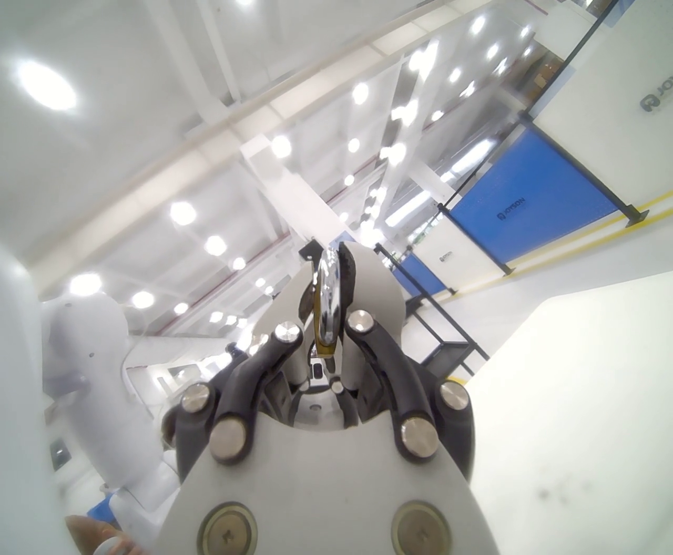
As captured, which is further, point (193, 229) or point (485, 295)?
point (193, 229)

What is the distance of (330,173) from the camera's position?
4768 millimetres

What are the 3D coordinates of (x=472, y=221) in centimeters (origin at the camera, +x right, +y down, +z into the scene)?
(170.1, -55.7, 304.5)

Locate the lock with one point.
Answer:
[327,299]

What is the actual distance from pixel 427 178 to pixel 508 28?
2.766 metres

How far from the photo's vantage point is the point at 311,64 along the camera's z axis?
301.6 cm

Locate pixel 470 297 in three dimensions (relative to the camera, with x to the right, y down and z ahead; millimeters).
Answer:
(1972, 439, 3589)

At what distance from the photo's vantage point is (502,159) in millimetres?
2232

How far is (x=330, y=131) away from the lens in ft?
13.122

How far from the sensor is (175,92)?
236.3 centimetres

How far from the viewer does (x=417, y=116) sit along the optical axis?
4.358 meters

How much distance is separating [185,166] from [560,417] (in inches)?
133.75

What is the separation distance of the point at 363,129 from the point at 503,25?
2838 mm

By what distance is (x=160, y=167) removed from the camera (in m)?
2.710

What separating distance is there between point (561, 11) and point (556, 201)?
3.444 m

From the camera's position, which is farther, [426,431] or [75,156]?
[75,156]

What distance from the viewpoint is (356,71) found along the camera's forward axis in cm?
302.0

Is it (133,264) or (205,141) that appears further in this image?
(133,264)
